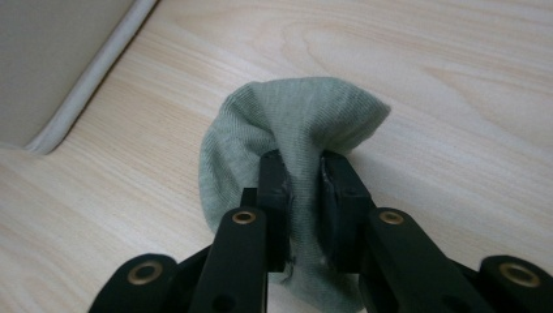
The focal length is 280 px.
**Question:** Quick one: depth of the surface at (376, 200) in centimeters?
**Answer:** 13.5

**Question:** From the camera's point of view, is the grey-green sock seen at (287, 137) more than 4.3cm away? True or false?
**Answer:** True.

**Question:** Looking at this photo, would you say the surface at (385, 256) is nearer to the camera than the surface at (172, 144)? True or false?
**Answer:** True.

**Question:** In this picture, how far from the camera is the surface at (376, 134) in centimeters?
**Answer:** 14.3

**Question:** What's the range from the camera to the surface at (73, 163) in centimeters?
**Answer:** 17.0

**Question:** What's the camera's distance to the surface at (215, 103) in centimeters?
**Answer:** 16.4

**Question:** What's the range from the camera to the surface at (137, 44) in centimeters?
**Answer:** 18.6

**Question:** Work out how far the surface at (172, 144) is from the surface at (73, 163). I need it in centimeters.
**Answer:** 6.5

